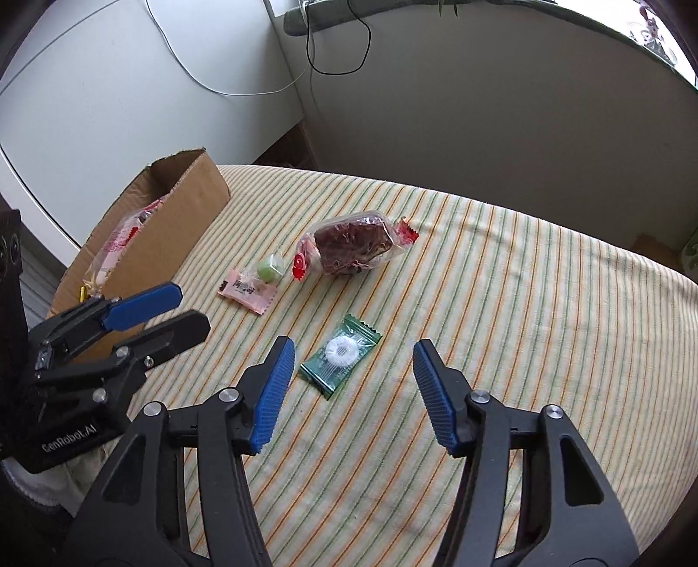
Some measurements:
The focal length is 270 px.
Prompt: What is the length of the red-wrapped snack at its widest or tallest, whichever is longer in centimeters? Number only.
Response: 6.8

Prompt: Let me know the depth of the cardboard box at (x=156, y=253). [centimeters] Number only.
Response: 18.9

Prompt: Do you know how wide the red-wrapped snack is in centimeters? Number only.
Response: 3.4

Prompt: How far away does the pink candy packet at (x=248, y=290) sit from the point where this was shot in centimeters? Number only.
Response: 18.4

Prompt: Report the depth value at the red-wrapped snack. [centimeters] Number only.
Response: 15.4

